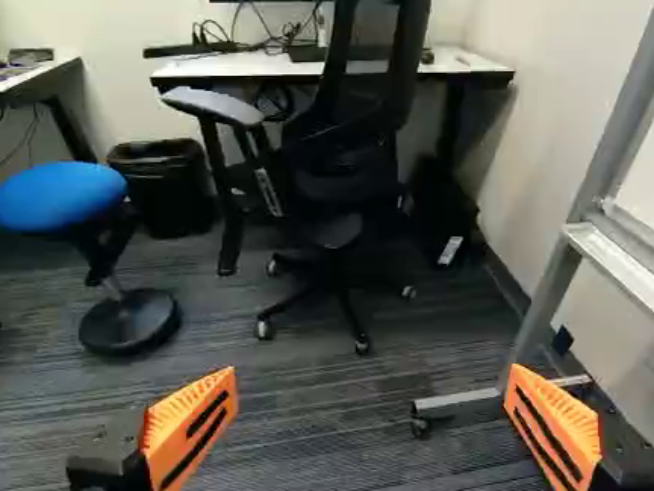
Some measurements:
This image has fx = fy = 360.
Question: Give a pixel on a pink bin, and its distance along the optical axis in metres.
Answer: I can't answer that: there isn't a pink bin in the photo.

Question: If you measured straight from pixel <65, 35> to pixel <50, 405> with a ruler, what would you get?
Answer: A string stretched from pixel <65, 35> to pixel <50, 405> would measure 1.41 m.

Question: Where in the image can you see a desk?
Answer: <306, 67>

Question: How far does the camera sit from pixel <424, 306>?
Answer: The distance between the lens and pixel <424, 306> is 1.42 m.

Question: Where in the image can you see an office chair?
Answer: <350, 143>

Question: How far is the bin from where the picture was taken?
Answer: In camera coordinates, the bin has a depth of 1.77 m.

